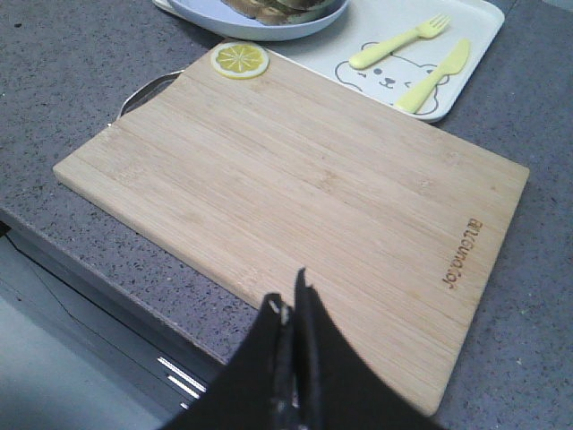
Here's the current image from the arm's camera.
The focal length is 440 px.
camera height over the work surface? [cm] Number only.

29.9

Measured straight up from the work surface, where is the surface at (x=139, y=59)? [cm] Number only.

0.0

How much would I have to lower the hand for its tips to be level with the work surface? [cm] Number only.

18.7

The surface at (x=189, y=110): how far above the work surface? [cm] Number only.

1.6

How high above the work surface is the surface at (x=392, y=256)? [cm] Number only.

1.7

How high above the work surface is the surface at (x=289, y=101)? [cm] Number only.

1.6

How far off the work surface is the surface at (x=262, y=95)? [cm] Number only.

1.6

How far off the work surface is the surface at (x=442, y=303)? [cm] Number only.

1.7

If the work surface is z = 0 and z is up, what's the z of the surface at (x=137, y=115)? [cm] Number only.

1.6

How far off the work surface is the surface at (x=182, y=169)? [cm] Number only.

1.5

